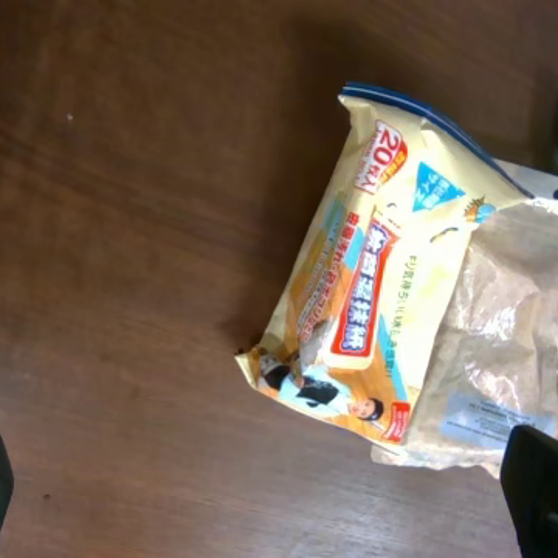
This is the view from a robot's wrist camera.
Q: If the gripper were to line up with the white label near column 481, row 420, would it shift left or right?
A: right
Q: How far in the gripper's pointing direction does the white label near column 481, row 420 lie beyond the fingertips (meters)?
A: 0.201 meters
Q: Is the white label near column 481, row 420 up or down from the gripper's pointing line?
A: down
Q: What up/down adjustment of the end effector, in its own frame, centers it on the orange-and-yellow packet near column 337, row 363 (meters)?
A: 0.104 meters down
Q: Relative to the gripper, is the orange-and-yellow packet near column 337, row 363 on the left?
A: nope
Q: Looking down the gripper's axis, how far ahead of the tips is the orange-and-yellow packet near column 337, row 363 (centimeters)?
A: 17.6 centimeters
